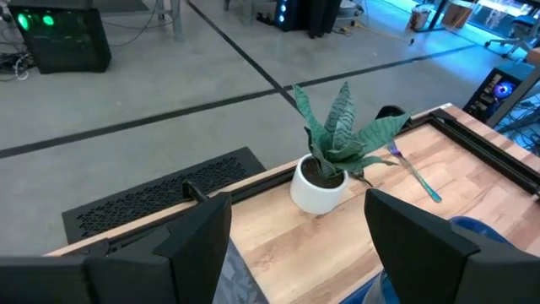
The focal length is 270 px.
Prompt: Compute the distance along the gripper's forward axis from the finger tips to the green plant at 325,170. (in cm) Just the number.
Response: 34.1

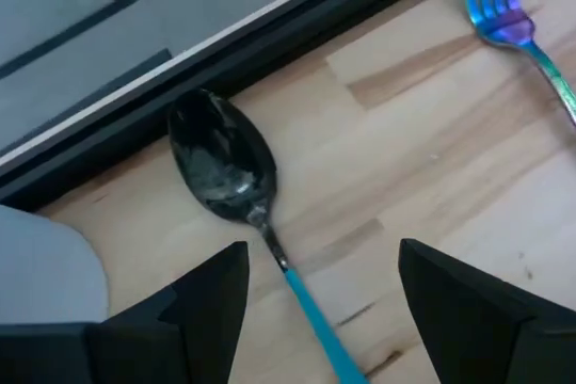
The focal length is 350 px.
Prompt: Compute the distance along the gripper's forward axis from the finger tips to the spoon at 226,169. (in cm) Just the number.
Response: 5.5

